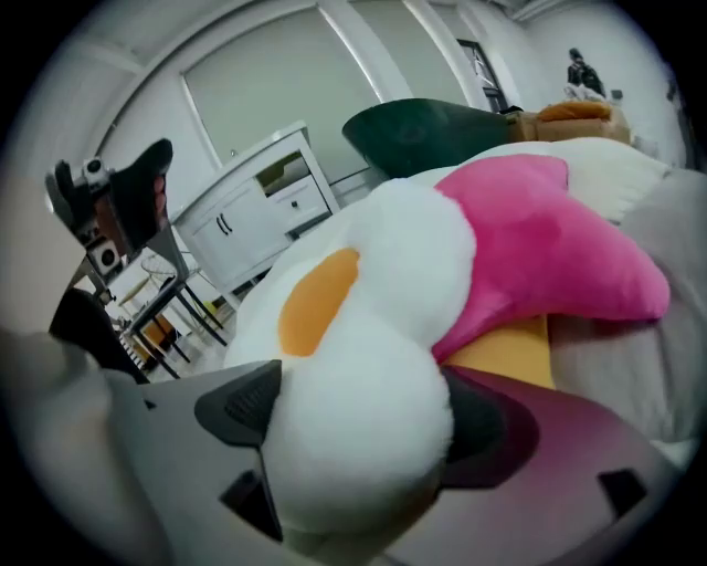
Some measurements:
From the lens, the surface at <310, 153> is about 71.8 centimeters away.
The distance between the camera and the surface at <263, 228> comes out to 84.9 centimeters.
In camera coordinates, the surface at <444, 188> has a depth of 14.6 centimeters.
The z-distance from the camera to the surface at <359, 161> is 129.0 centimeters.
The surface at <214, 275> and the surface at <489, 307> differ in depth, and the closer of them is the surface at <489, 307>.
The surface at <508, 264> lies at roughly 9.4 centimeters from the camera.
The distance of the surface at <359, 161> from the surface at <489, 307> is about 161.8 centimeters.
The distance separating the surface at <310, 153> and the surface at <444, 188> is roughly 88.2 centimeters.
